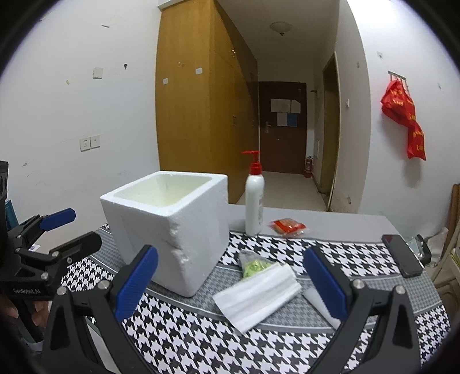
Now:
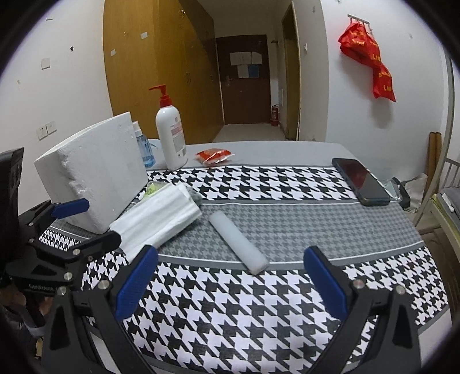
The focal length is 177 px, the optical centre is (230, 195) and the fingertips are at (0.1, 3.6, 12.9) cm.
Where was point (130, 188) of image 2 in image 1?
[218, 252]
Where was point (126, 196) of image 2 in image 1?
[214, 260]
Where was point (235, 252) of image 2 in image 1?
[328, 320]
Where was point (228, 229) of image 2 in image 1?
[322, 303]
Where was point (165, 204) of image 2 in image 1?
[277, 284]
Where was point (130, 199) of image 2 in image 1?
[216, 263]
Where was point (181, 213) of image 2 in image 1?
[288, 291]
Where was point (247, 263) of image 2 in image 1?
[337, 328]
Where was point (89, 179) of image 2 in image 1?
[192, 248]
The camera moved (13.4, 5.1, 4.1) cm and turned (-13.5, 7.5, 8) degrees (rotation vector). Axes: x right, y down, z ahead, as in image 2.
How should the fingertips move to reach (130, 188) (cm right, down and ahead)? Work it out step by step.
In image 1: (218, 252)
Lens distortion: too large to triangulate
Depth by eye ≈ 30.0 cm
Right of the camera ≈ -19.2 cm
Down from the camera ≈ -1.5 cm
Offset = (right, down, depth) − fingertips = (-19.2, -1.5, 30.0) − (0.1, 3.6, 12.9) = (-19.3, -5.1, 17.1) cm
Between the fingers? no
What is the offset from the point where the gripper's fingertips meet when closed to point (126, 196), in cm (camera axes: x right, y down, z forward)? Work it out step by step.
In image 1: (214, 260)
Lens distortion: too large to triangulate
Depth by eye ≈ 29.0 cm
Right of the camera ≈ -19.4 cm
Down from the camera ≈ 0.1 cm
Offset = (right, down, depth) − fingertips = (-19.4, 0.1, 29.0) − (0.1, 3.6, 12.9) = (-19.5, -3.5, 16.1) cm
Between the fingers? no
